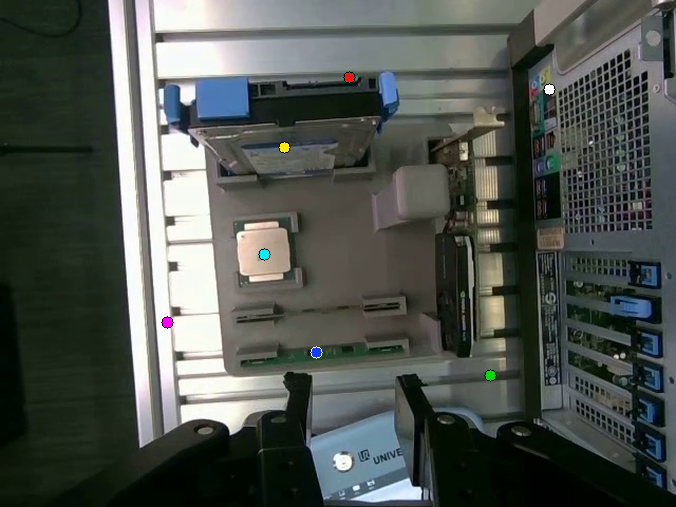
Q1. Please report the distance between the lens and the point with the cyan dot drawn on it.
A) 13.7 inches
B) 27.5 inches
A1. A

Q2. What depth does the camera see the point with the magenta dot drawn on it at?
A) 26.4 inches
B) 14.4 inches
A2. B

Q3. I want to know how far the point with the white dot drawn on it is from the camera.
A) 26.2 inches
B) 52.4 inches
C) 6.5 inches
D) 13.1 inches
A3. D

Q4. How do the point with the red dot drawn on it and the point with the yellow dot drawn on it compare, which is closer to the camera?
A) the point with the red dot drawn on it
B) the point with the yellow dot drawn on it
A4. B

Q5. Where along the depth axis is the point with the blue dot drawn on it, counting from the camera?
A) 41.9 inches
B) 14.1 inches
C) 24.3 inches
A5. B

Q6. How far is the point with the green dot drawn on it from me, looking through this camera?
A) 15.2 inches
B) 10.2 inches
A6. A

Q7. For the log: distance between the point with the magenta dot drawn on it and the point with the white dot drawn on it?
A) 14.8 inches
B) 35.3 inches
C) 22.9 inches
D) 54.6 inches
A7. A

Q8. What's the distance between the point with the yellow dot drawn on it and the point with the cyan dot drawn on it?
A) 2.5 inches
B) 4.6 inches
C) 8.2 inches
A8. B

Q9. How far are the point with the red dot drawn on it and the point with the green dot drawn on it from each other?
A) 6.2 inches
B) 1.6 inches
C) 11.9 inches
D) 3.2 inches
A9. C

